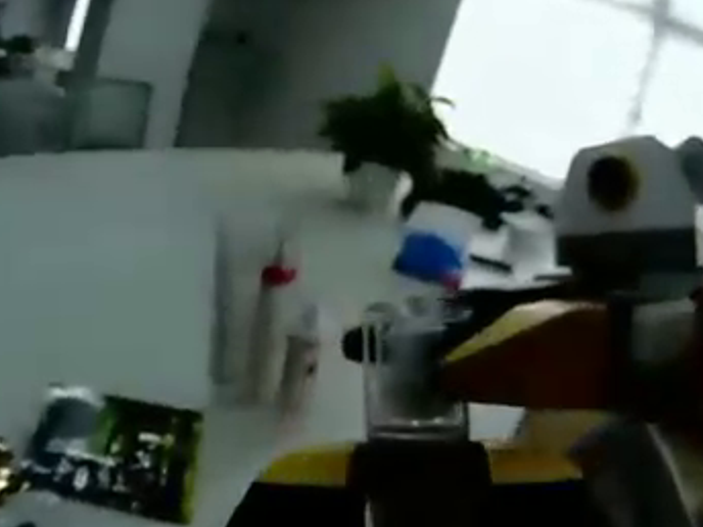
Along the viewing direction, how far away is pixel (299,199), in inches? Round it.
43 inches
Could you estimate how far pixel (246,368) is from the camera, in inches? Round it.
15 inches
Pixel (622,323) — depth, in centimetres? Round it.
11 centimetres
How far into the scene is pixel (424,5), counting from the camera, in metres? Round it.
2.30 metres
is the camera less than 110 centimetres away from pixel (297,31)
no
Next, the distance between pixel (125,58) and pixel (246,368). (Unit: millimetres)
2654 millimetres
